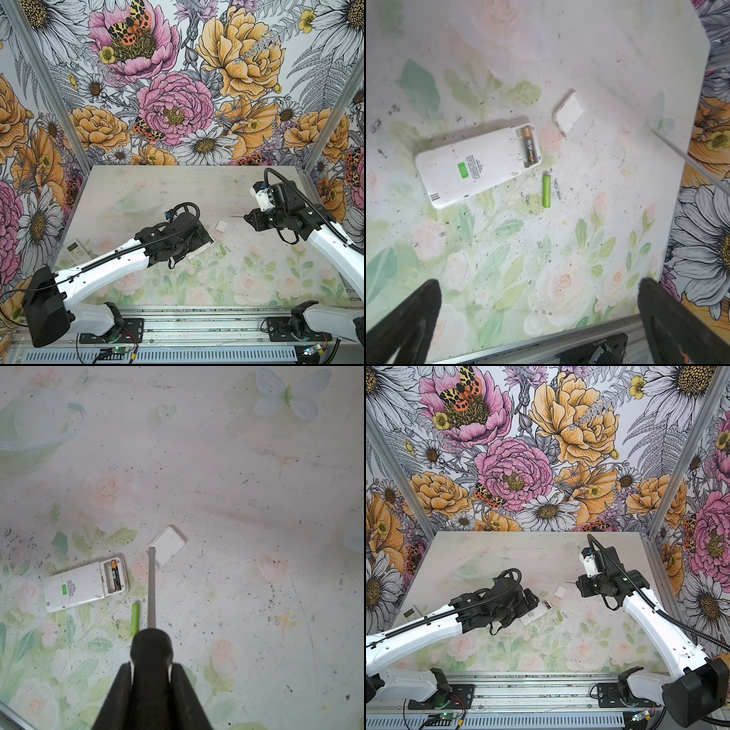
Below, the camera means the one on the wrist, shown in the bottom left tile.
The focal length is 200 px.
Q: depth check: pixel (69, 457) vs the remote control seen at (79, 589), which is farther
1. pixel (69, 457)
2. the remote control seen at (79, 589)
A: 1.
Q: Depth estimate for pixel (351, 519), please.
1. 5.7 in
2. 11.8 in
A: 2.
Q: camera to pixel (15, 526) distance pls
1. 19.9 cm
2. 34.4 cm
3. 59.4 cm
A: 2.
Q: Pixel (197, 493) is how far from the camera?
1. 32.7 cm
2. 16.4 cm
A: 1.
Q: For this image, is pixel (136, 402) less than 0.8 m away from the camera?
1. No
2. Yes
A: 2.
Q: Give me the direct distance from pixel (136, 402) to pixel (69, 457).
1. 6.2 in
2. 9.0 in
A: 1.
